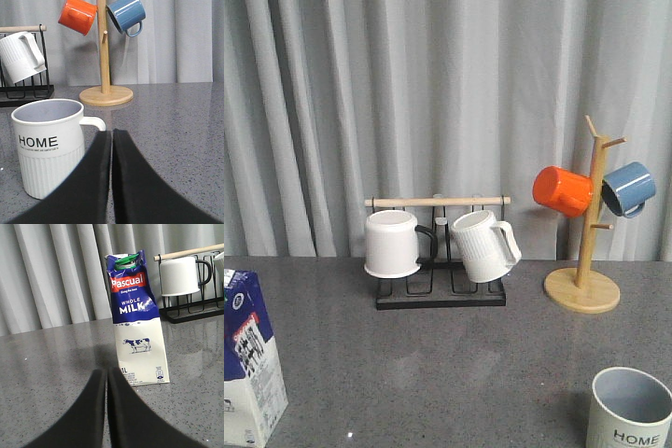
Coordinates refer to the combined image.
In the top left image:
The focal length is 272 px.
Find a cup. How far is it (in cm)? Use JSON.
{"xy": [49, 146], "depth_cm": 29.2}
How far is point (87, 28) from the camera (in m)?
0.636
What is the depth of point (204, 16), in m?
0.732
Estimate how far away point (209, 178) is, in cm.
34.2
